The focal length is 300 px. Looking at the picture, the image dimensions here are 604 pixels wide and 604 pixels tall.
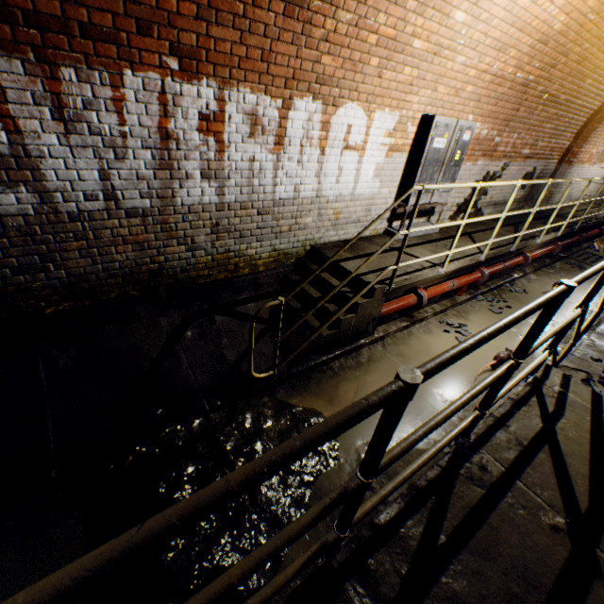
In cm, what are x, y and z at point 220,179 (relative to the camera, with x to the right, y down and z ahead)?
(-92, -138, 341)

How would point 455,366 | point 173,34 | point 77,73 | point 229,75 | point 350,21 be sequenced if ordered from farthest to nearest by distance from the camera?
point 455,366, point 350,21, point 229,75, point 173,34, point 77,73

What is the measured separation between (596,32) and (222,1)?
6164 mm

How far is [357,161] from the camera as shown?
14.4ft

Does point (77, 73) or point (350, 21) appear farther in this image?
point (350, 21)

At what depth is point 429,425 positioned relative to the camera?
4.27ft

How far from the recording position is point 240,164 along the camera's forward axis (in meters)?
3.45

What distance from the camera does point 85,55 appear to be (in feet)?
7.53

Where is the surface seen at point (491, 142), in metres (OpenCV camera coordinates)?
(3.82, -3.23, 6.09)

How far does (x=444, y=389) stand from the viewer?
3869 mm

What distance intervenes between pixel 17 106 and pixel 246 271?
2.65m

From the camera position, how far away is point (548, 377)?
2.79 metres

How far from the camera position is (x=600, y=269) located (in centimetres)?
177

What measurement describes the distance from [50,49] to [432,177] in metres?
5.00

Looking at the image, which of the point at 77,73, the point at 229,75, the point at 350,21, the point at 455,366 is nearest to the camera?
the point at 77,73

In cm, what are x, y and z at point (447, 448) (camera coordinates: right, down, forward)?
(153, 154, 316)

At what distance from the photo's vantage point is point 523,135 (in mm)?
6637

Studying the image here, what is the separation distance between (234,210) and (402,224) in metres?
3.10

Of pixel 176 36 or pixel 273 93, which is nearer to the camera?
pixel 176 36

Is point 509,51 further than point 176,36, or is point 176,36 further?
point 509,51

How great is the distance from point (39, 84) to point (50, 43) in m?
0.29

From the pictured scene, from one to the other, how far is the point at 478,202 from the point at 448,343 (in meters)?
4.28

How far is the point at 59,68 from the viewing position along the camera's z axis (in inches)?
89.1
